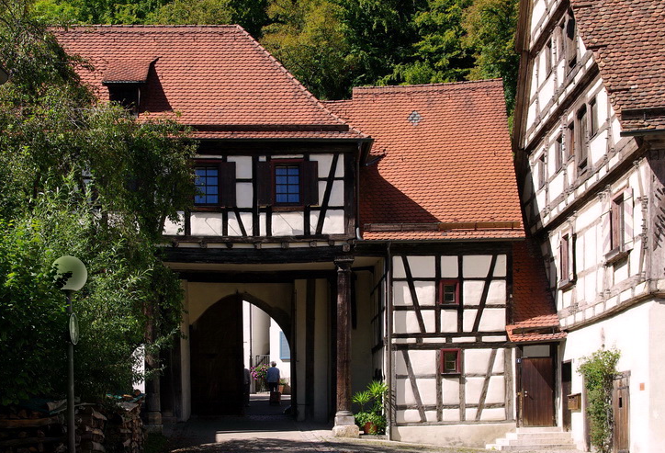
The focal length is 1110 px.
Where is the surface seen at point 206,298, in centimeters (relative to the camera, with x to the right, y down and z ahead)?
(-321, 182, 2828)

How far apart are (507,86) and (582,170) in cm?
1553

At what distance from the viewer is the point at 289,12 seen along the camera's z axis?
44.7 m

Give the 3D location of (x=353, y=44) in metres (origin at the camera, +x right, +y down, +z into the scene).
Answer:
(0.78, -6.92, 42.44)

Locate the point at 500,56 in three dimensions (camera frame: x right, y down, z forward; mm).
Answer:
(5518, -5595, 36824)

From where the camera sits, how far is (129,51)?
25823 millimetres

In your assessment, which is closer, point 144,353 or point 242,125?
point 144,353

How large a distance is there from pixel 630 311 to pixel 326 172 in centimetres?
758

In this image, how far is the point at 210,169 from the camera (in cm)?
2384

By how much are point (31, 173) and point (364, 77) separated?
27.5 metres

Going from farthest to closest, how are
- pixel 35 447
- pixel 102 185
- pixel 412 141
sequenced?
pixel 412 141 > pixel 102 185 > pixel 35 447

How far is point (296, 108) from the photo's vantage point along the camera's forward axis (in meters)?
24.2

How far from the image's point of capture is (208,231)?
2349 cm

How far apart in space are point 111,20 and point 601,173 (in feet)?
97.1

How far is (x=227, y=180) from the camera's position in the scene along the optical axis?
2357cm

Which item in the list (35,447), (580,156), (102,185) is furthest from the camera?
(580,156)

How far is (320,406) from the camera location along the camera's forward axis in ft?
89.5

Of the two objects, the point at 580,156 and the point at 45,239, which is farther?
the point at 580,156

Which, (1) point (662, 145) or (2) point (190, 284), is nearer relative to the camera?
(1) point (662, 145)

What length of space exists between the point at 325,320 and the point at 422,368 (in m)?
3.52

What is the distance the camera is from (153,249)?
16922 millimetres

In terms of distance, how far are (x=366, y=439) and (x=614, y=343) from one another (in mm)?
5941

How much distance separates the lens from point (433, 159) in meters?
26.8
